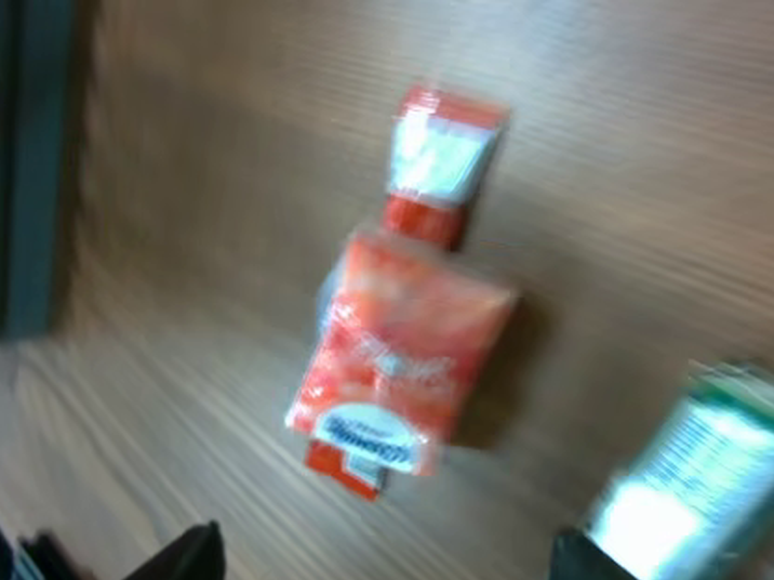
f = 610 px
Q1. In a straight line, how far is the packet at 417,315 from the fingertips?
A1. ~9.8 centimetres

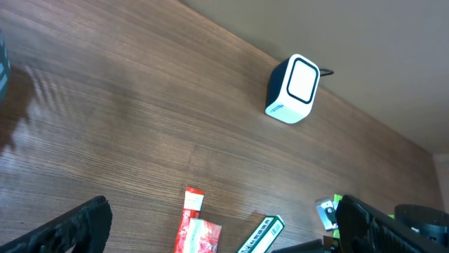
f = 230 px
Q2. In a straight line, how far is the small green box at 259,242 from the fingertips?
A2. ~31.5 centimetres

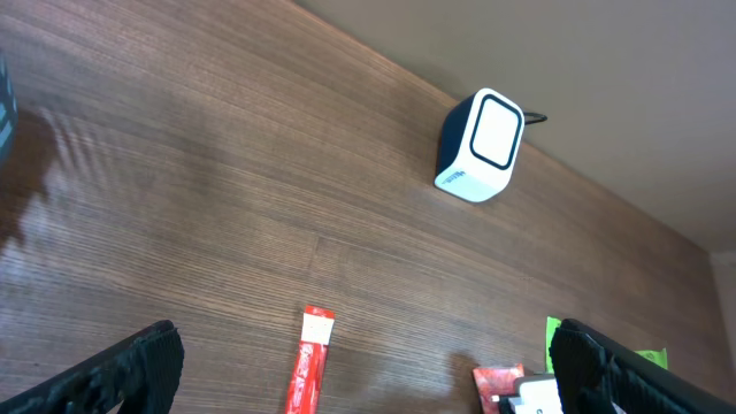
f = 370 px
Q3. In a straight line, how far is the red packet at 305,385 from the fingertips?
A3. ~28.6 centimetres

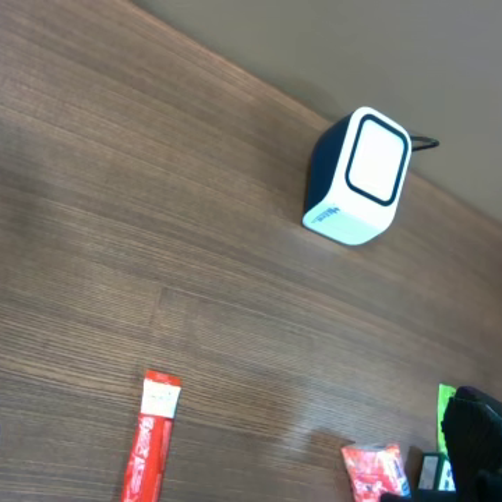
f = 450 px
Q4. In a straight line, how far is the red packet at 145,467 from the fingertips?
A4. ~28.6 centimetres

